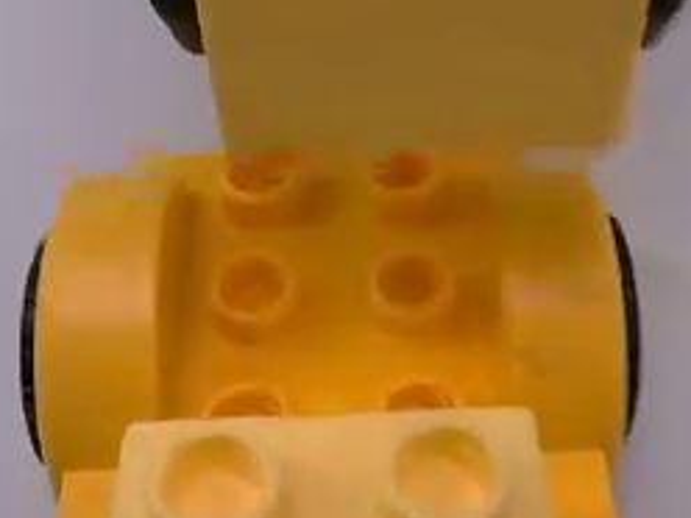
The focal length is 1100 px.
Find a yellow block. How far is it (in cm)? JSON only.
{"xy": [405, 282], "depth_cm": 11.3}
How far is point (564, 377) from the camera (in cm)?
10.2
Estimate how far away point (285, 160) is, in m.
0.121
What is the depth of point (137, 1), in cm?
18.3
